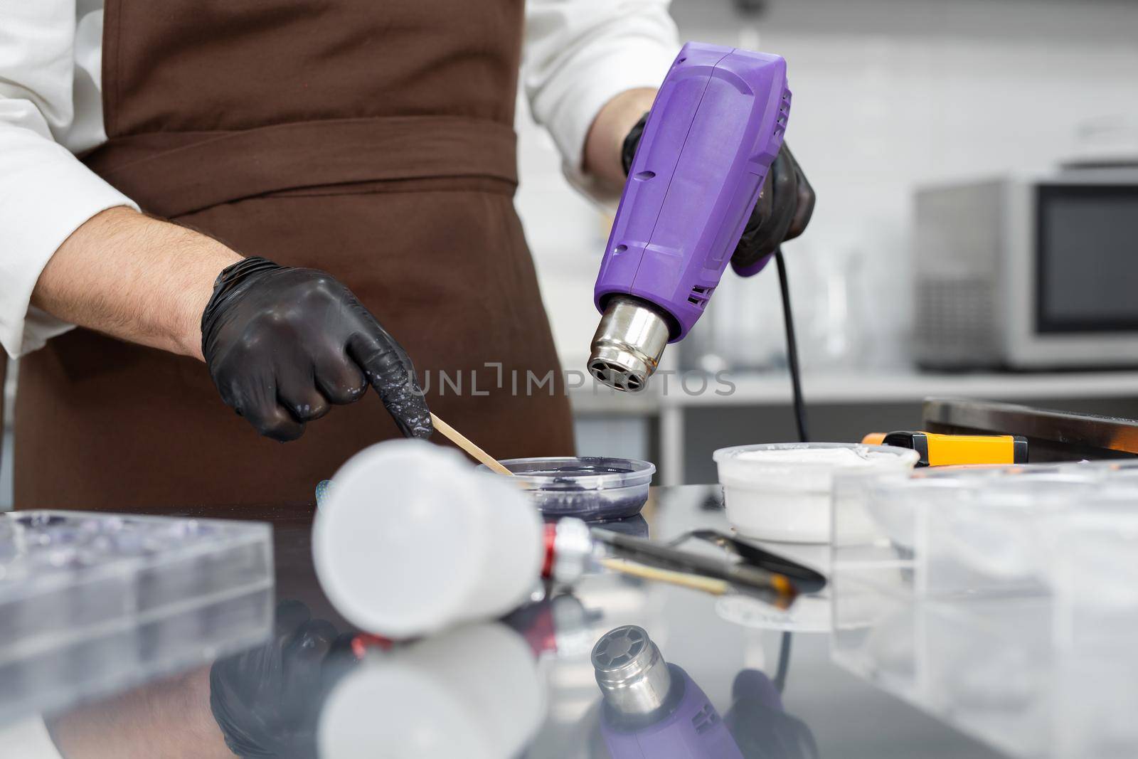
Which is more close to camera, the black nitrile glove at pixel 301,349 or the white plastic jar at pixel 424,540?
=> the white plastic jar
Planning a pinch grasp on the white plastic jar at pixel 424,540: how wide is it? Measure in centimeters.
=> ~8.3 cm
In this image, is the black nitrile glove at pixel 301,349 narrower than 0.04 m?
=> nope
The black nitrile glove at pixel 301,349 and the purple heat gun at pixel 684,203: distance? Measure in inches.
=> ~10.3 in
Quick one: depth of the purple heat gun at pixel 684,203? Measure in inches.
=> ~39.6 in
